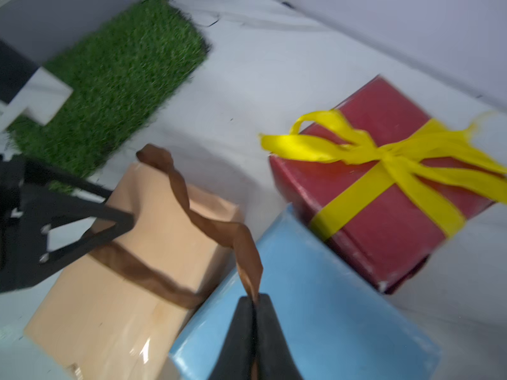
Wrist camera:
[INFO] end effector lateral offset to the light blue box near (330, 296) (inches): right: 2
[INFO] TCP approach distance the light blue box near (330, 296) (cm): 4
